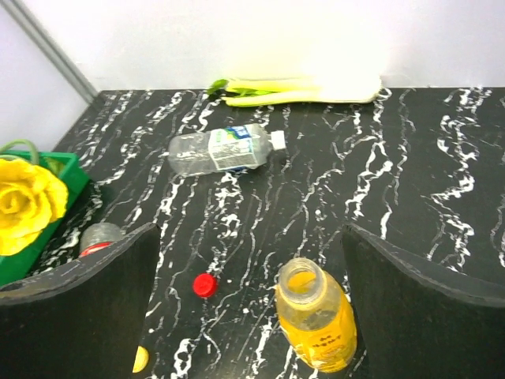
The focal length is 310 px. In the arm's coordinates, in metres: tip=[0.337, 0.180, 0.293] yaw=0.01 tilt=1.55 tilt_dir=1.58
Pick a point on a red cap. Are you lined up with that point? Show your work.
Red cap: at (206, 283)
Where the gripper would land if lowered straight down: (283, 288)
Offset right in the image ≈ -0.143 m
Offset up in the image ≈ 0.093 m
Image right, in the arm's axes = (cos(yaw), sin(yaw)) = (cos(0.01), sin(0.01)) = (1.000, 0.010)
Image up, in the arm's axes = (-sin(yaw), cos(yaw)) = (-0.010, 1.000)
Move = offset right × image right + offset up × image up = -0.143 × (1.000, 0.010) + 0.093 × (-0.010, 1.000) = (-0.144, 0.092) m
Target = tip + move = (0.337, 0.180) + (-0.144, 0.092) = (0.193, 0.272) m
Distance to move = √((-0.144)² + 0.092²) = 0.171 m
Lined up (within 0.02 m)? 0.171 ≥ 0.02, so no
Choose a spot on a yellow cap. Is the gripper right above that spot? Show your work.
Yellow cap: at (143, 355)
Where the gripper would land if lowered straight down: (283, 288)
Offset right in the image ≈ -0.227 m
Offset up in the image ≈ 0.007 m, ignoring height (the point only appears below the landing spot because of the viewpoint)
Image right, in the arm's axes = (cos(yaw), sin(yaw)) = (cos(0.01), sin(0.01)) = (1.000, 0.010)
Image up, in the arm's axes = (-sin(yaw), cos(yaw)) = (-0.010, 1.000)
Move = offset right × image right + offset up × image up = -0.227 × (1.000, 0.010) + 0.007 × (-0.010, 1.000) = (-0.227, 0.005) m
Target = tip + move = (0.337, 0.180) + (-0.227, 0.005) = (0.110, 0.185) m
Distance to move = √((-0.227)² + 0.005²) = 0.227 m
Lined up (within 0.02 m)? 0.227 ≥ 0.02, so no
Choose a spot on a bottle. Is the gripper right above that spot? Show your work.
Bottle: at (235, 148)
Where the gripper would land if lowered straight down: (283, 288)
Offset right in the image ≈ -0.087 m
Offset up in the image ≈ 0.290 m
Image right, in the arm's axes = (cos(yaw), sin(yaw)) = (cos(0.01), sin(0.01)) = (1.000, 0.010)
Image up, in the arm's axes = (-sin(yaw), cos(yaw)) = (-0.010, 1.000)
Move = offset right × image right + offset up × image up = -0.087 × (1.000, 0.010) + 0.290 × (-0.010, 1.000) = (-0.090, 0.289) m
Target = tip + move = (0.337, 0.180) + (-0.090, 0.289) = (0.247, 0.469) m
Distance to move = √((-0.090)² + 0.289²) = 0.303 m
Lined up (within 0.02 m)? 0.303 ≥ 0.02, so no
